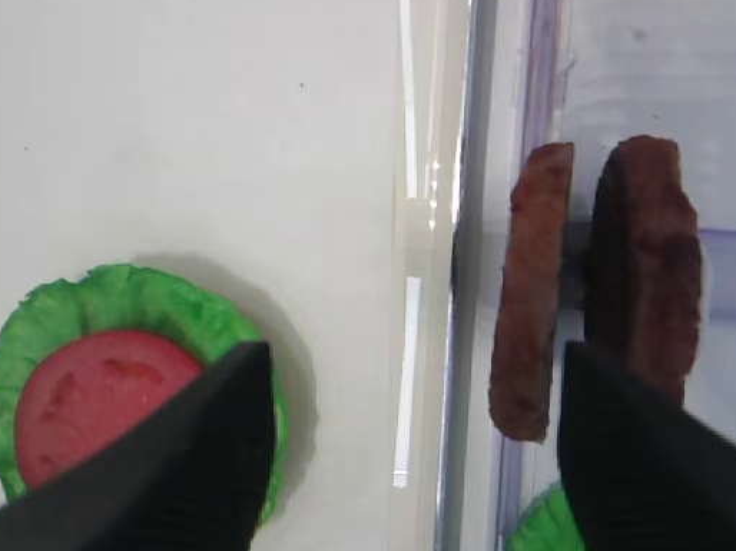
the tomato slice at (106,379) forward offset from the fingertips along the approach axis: 11.2 cm
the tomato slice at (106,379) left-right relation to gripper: Left
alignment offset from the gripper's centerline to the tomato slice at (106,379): Left by 11.0 cm, then down by 7.0 cm
